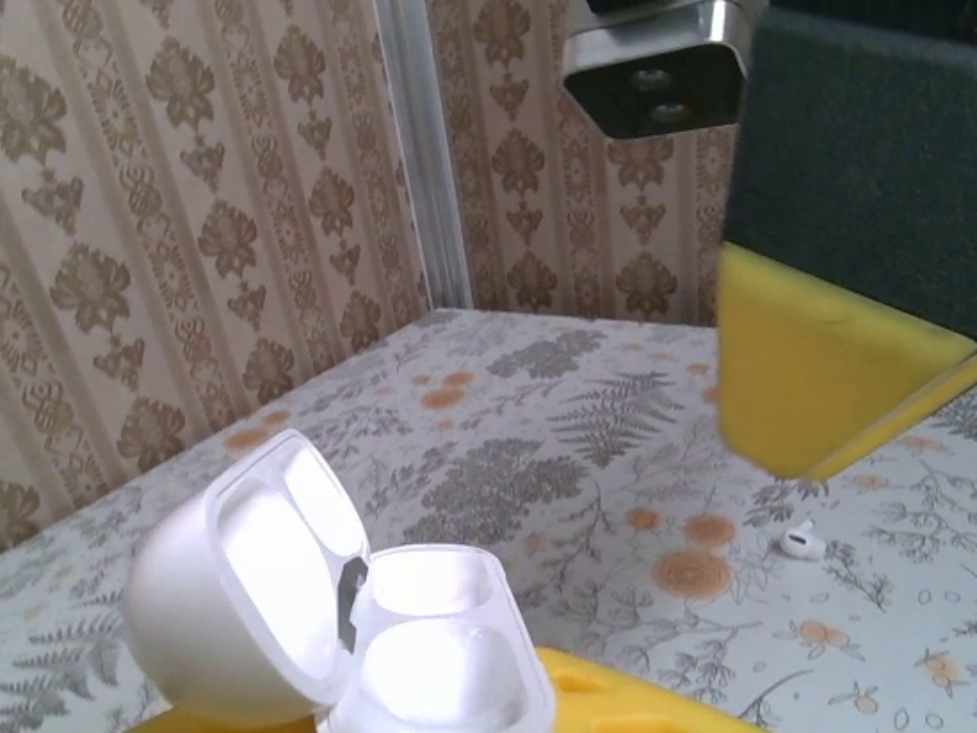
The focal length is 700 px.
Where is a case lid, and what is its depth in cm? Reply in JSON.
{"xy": [235, 582], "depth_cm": 5.3}
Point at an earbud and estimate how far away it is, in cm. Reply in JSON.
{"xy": [801, 543], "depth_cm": 36.7}
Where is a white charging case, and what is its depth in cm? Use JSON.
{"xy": [319, 630], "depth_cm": 6.4}
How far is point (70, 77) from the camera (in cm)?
52.3
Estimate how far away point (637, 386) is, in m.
0.577
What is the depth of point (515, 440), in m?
0.538
